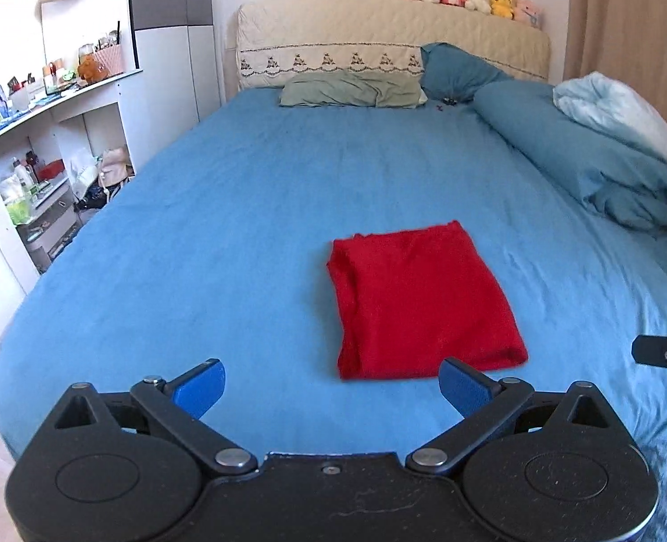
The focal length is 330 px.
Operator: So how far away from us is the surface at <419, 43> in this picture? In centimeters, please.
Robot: About 150.6 cm.
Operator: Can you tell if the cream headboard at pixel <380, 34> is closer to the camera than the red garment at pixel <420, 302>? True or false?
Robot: False
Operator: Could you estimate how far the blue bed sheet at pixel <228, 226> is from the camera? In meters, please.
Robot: Its depth is about 0.600 m.
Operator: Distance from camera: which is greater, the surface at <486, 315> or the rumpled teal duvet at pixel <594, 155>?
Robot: The rumpled teal duvet at pixel <594, 155>, it's more distant.
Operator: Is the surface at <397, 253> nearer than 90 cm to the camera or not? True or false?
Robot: True
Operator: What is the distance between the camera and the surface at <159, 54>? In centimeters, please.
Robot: That's 106.2 cm.
